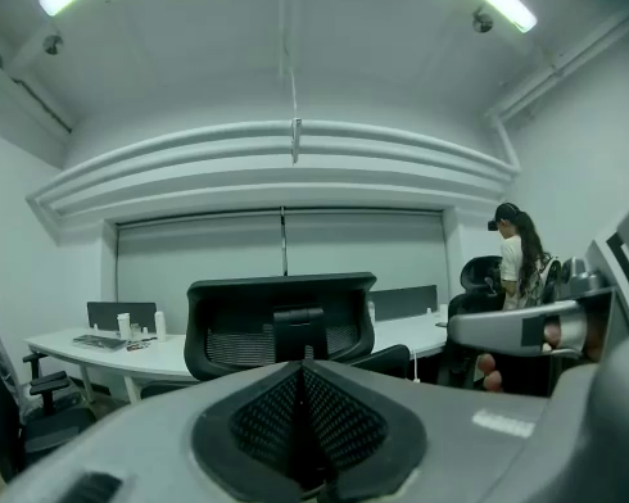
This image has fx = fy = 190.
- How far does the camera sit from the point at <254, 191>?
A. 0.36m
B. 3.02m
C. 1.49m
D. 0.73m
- C
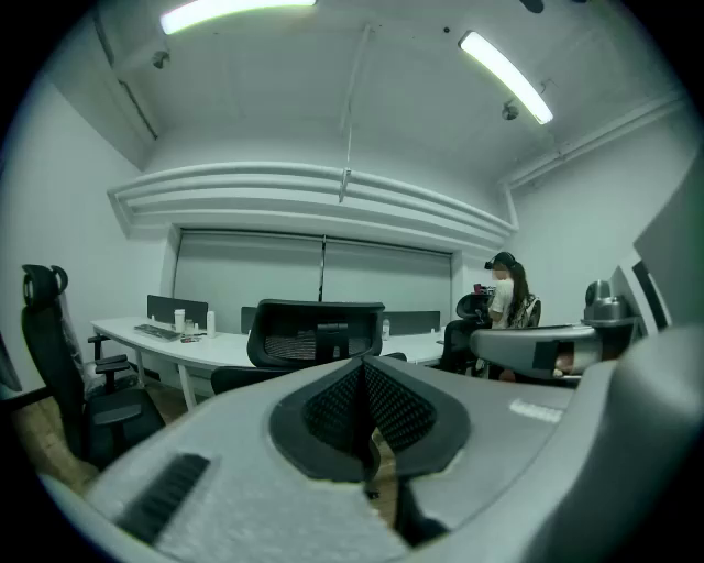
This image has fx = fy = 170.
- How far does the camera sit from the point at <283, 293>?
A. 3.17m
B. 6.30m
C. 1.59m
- C
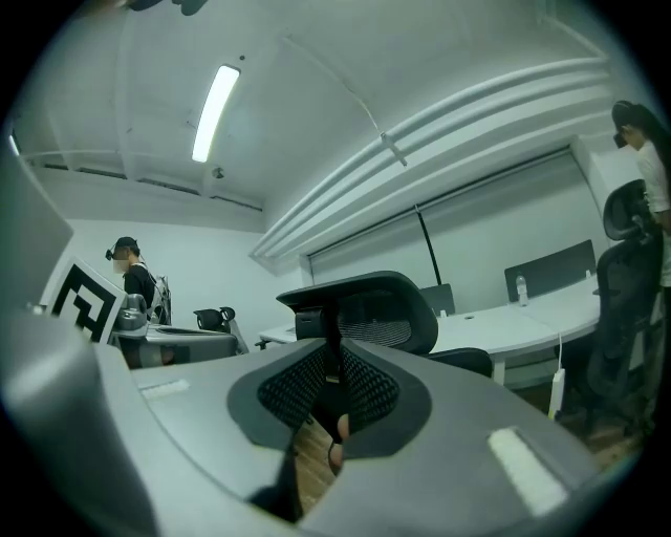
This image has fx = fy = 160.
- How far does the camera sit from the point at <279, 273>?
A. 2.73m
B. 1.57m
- A
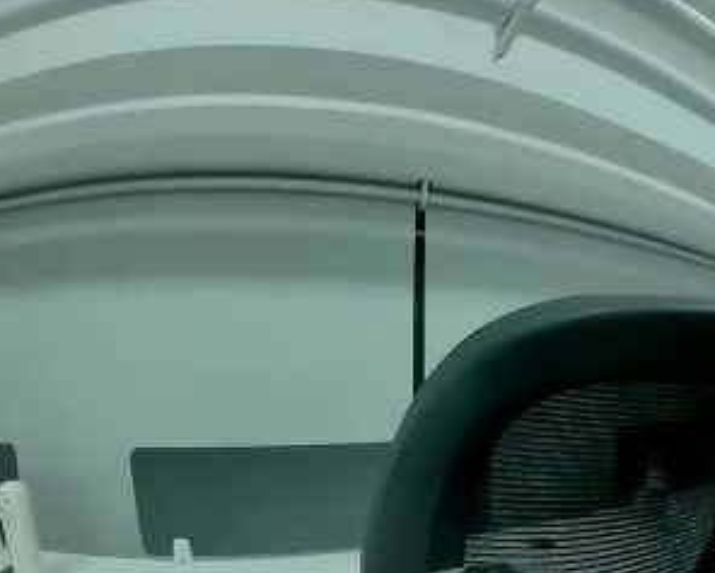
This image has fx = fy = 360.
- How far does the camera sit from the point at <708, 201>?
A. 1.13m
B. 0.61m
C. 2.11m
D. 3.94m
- A
